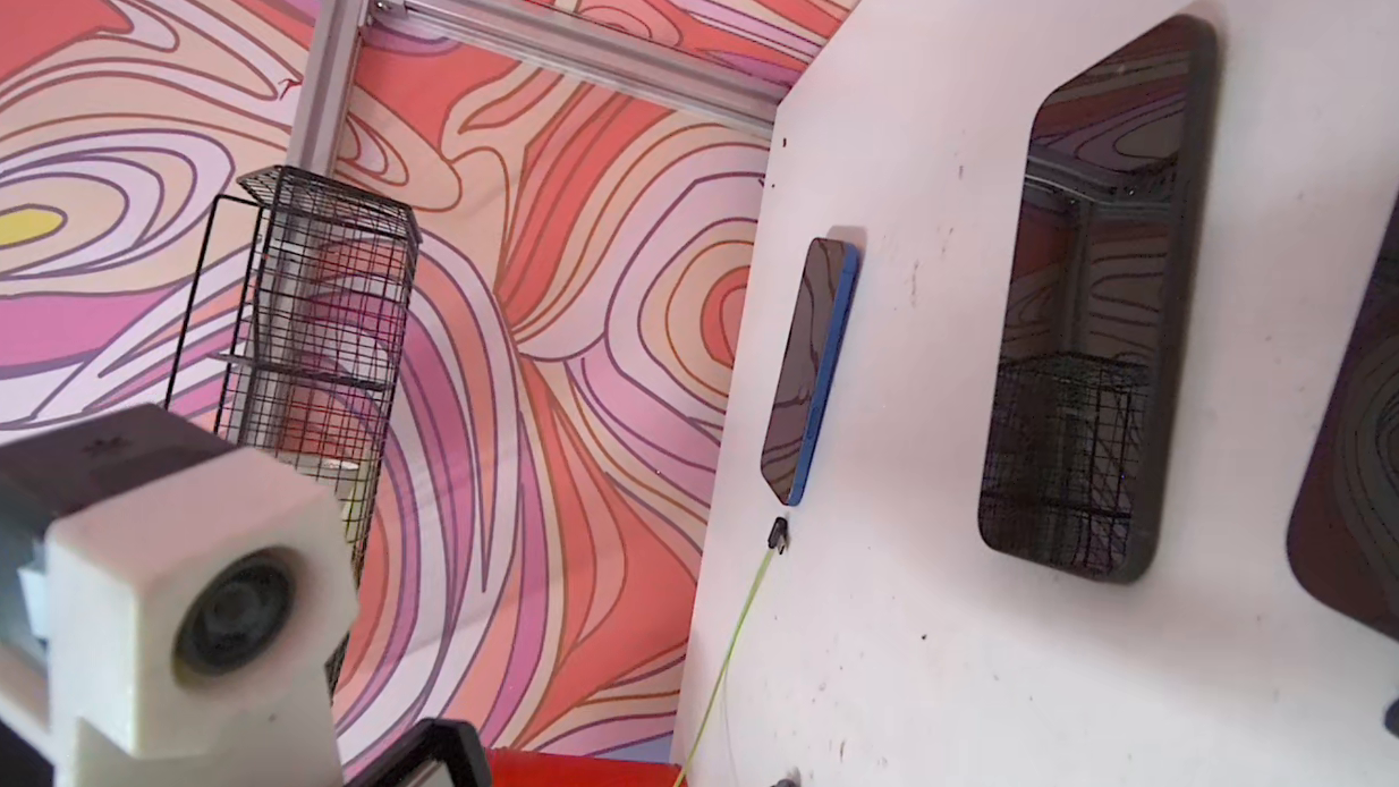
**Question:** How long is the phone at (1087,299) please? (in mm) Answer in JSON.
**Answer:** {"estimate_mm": 153}

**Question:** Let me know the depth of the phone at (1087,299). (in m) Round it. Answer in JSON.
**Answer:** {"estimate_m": 0.24}

